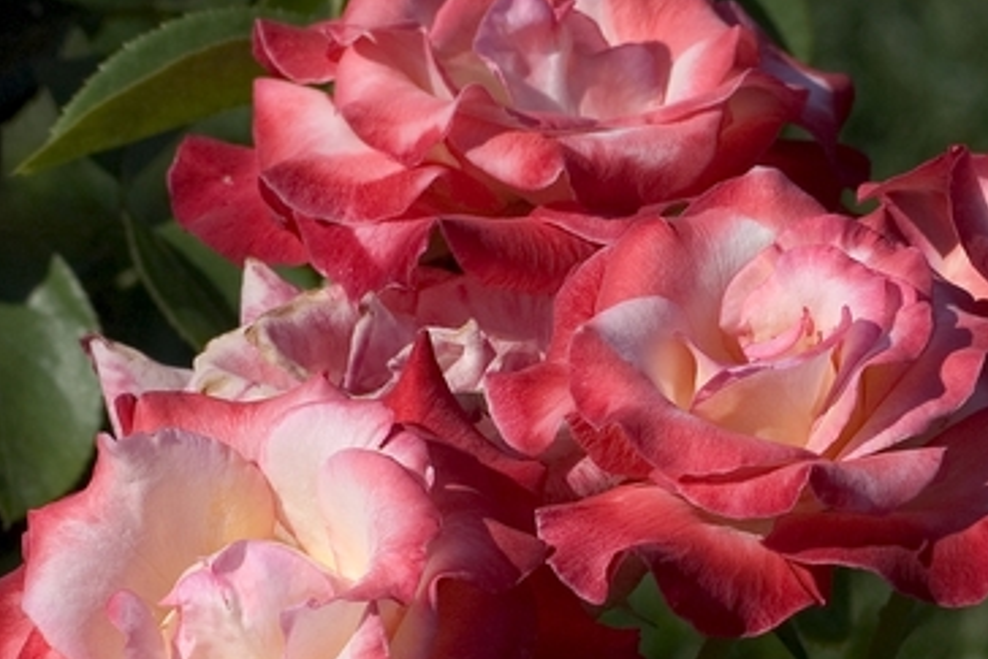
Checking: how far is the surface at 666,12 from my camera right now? 49.9 cm
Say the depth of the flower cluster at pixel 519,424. 44.9 cm
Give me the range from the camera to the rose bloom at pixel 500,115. 47.6 cm
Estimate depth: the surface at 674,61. 49.4 cm
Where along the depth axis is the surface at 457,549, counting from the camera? 42.7 cm
